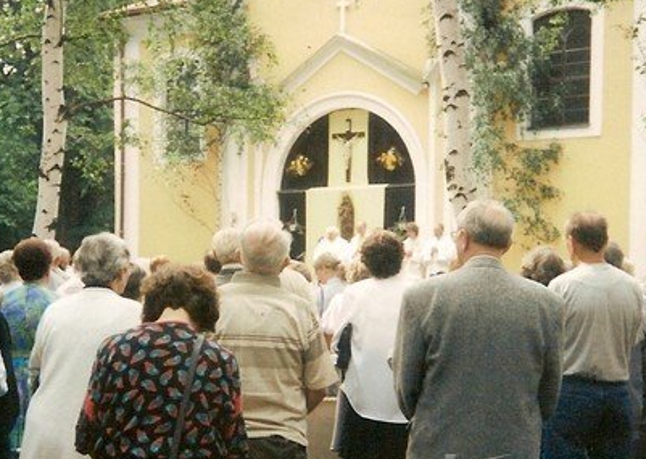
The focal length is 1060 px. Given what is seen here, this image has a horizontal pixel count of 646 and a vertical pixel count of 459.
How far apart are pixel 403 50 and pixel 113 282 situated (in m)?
2.36

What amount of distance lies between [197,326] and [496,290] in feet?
3.71

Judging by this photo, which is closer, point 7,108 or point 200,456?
point 200,456

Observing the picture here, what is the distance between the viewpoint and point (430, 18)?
6207 millimetres

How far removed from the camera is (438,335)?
384 cm

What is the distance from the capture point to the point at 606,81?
575 centimetres

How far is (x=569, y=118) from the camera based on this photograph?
5.71m

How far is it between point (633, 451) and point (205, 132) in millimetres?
2688

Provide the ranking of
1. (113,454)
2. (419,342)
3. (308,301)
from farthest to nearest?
(308,301)
(419,342)
(113,454)

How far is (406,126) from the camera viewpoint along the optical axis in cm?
607

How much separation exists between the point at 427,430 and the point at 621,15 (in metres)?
2.95

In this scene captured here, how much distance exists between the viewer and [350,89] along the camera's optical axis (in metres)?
5.61

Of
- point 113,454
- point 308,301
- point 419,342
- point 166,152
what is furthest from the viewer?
point 166,152

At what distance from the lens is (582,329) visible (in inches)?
190

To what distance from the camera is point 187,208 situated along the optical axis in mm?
5567

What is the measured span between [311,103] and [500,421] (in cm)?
240

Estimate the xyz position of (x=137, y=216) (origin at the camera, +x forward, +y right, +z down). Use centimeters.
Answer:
(524, -92, -6)

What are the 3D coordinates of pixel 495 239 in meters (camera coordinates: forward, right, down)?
(3.97, 0.65, 0.04)

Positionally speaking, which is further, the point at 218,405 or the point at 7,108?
the point at 7,108

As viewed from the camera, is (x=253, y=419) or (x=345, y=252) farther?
(x=345, y=252)

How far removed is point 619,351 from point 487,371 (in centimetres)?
130

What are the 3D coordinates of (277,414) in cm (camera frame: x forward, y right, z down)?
(439, -19, 77)

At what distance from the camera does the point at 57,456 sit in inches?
168
